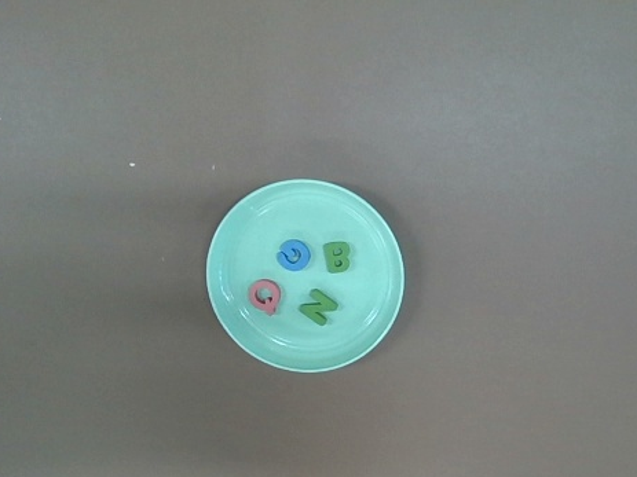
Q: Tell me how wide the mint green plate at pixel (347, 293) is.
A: ~0.198 m
